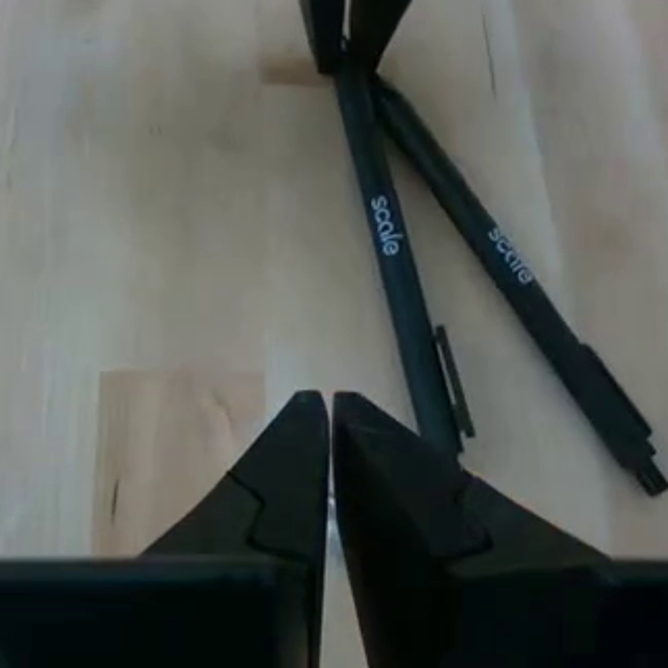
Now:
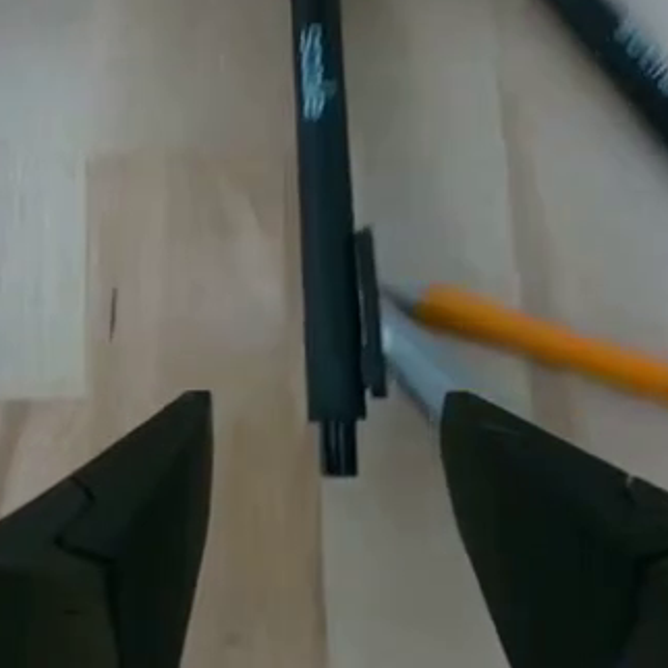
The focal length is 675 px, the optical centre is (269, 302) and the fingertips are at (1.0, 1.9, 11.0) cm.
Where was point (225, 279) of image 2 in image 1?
[204, 473]
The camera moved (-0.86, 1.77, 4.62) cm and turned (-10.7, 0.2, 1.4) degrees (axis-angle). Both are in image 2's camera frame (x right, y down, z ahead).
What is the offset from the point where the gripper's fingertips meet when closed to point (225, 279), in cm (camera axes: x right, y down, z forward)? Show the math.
Same point in image 1: (204, 473)
Lens distortion: small
Corrected for the turn = (204, 473) rotated by (10.7, -0.2, -1.4) degrees = (206, 345)
Shift in y = 345 - 279 = 66 px
Pixels from centre = 345 - 302 = 43 px
Depth = (focal length * move down - pixels from centre * move ahead) / shift = (675 * 1.77 - 43 * 4.62) / 66 = (1194.75 - 198.66) / 66 = 996.09 / 66 = 15.1 cm
Right of the camera = (x - centre x) * depth / focal length = (225 - 269) * 15.1 / 675 = -1.0 cm
Down from the camera = (y - centre y) * depth / focal length = (279 - 302) * 15.1 / 675 = -0.5 cm
From the fingertips = (right, down, depth) - fingertips = (-1.0, -0.5, 15.1) - (1.0, 1.9, 11.0) = (-2.0, -2.4, 4.1) cm
Between the fingers? no
